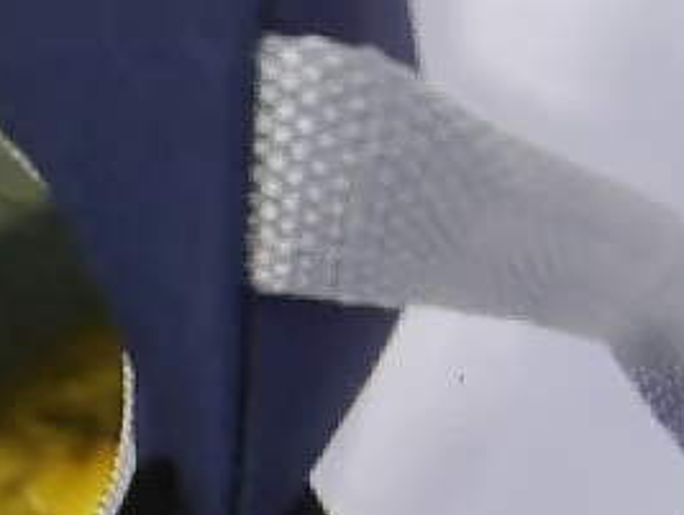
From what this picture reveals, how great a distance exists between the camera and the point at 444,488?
325mm

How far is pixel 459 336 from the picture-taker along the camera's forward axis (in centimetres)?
32.6

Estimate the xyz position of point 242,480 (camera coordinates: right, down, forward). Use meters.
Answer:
(-0.009, 0.019, 0.107)

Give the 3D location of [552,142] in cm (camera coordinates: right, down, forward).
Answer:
(5.4, -3.0, 33.2)

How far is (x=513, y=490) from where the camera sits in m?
0.325

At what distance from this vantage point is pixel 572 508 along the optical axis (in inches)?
12.83

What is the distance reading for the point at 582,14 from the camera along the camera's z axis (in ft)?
1.096

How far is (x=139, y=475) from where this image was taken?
4.29 inches

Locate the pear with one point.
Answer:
(29, 493)

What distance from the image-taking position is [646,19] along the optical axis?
33.5 centimetres

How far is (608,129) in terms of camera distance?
0.333 m
